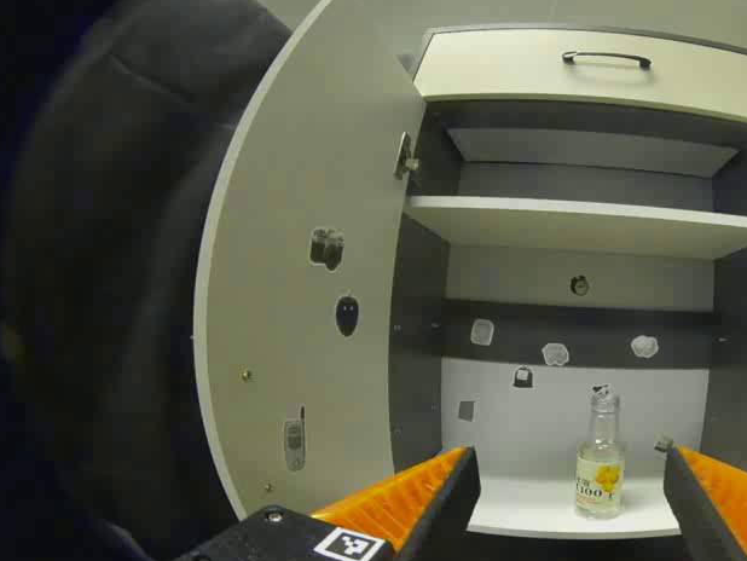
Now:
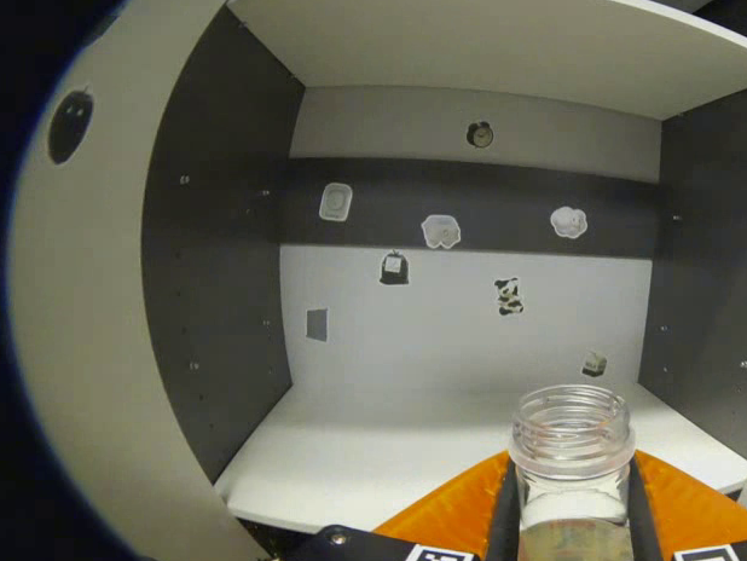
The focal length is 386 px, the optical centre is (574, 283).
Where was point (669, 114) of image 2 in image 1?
[717, 256]
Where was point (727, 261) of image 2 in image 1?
[746, 372]
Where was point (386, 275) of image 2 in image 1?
[517, 381]
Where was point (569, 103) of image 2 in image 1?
[641, 256]
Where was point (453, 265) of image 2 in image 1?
[564, 375]
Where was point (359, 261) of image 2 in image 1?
[498, 371]
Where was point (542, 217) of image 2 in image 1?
[625, 343]
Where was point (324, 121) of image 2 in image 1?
[467, 272]
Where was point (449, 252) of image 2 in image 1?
[560, 367]
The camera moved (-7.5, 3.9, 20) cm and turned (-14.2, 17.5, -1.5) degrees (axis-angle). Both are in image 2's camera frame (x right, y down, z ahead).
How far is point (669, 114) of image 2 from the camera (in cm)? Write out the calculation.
In image 1: (717, 256)
Lens distortion: too large to triangulate
Estimated depth ≈ 45.1 cm
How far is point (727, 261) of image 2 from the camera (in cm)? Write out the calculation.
In image 1: (746, 372)
Lens distortion: too large to triangulate
Estimated depth ≈ 36.6 cm
